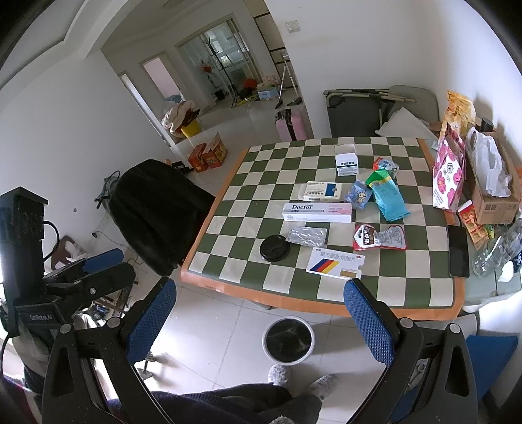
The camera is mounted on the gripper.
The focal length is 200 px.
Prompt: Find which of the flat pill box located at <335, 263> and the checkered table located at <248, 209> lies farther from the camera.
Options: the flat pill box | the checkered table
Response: the checkered table

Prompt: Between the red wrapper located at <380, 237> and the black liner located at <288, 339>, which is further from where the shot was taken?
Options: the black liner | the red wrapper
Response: the black liner

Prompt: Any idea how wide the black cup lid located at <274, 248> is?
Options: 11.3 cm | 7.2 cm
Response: 7.2 cm

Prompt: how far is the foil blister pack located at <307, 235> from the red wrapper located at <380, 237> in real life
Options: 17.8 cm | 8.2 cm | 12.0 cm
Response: 17.8 cm

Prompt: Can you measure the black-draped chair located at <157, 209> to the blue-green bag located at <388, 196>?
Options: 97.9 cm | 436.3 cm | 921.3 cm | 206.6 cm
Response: 97.9 cm

